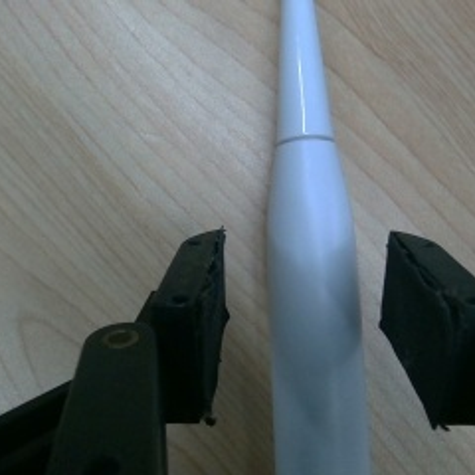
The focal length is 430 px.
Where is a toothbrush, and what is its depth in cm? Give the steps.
Position in the image: (315, 297)
Endpoints: (268, 240), (353, 235)
Size in the image = √((353 - 268)² + (240 - 235)²) = 85 px
Physical size ≈ 1.9 cm
Depth = focal length × physical size / size in the image = 430 × 1.9 / 85 = 9.6 cm
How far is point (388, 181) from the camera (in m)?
0.131
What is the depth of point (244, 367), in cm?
12.6
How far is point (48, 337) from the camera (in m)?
0.121
